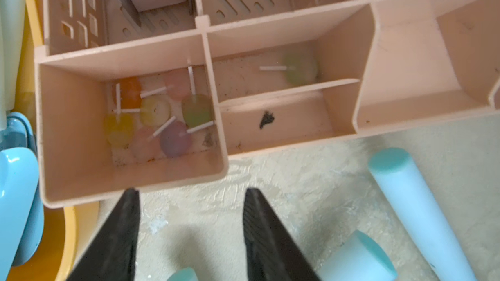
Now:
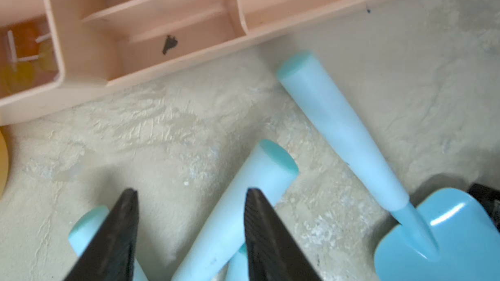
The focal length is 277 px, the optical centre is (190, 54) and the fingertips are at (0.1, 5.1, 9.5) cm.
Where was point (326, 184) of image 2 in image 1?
[404, 279]
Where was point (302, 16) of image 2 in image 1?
[408, 123]
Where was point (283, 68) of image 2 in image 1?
[377, 162]
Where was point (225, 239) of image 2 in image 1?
out of view
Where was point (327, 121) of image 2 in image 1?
[418, 222]
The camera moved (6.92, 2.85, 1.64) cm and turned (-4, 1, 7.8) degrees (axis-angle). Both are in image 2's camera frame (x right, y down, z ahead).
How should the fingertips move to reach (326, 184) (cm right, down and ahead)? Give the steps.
Match in image 1: (404, 279)
Lens distortion: small
Without the rotation = (404, 279) rotated by (4, -1, -7.8) degrees = (412, 218)
Parallax in x = 412 - 326 = 86 px
Pixels from centre = 412 - 190 = 222 px
Depth = (focal length × move right - pixels from centre × move ahead) / parallax = (277 × 6.92 - 222 × 1.64) / 86 = (1916.84 - 364.08) / 86 = 1552.76 / 86 = 18.1 cm
Right of the camera ≈ 8.9 cm
Down from the camera ≈ 7.9 cm
From the fingertips = (right, down, depth) - fingertips = (8.9, 7.9, 18.1) - (0.1, 5.1, 9.5) = (8.8, 2.8, 8.6) cm
Would the fingertips close on that exact spot? no
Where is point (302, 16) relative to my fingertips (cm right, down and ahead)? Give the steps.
Match in image 1: (408, 123)
Lens distortion: small
Without the rotation = (408, 123) rotated by (4, -1, -7.8) degrees = (404, 73)
Parallax in x = 404 - 302 = 102 px
Pixels from centre = 404 - 190 = 214 px
Depth = (focal length × move right - pixels from centre × move ahead) / parallax = (277 × 6.92 - 214 × 1.64) / 102 = (1916.84 - 350.96) / 102 = 1565.88 / 102 = 15.4 cm
Right of the camera = (x - centre x) × depth / focal length = (302 - 190) × 15.4 / 277 = 6.2 cm
Down from the camera = (y - centre y) × depth / focal length = (16 - 54) × 15.4 / 277 = -2.1 cm
From the fingertips = (right, down, depth) - fingertips = (6.2, -2.1, 15.4) - (0.1, 5.1, 9.5) = (6.1, -7.2, 5.9) cm
Would the fingertips close on that exact spot? no
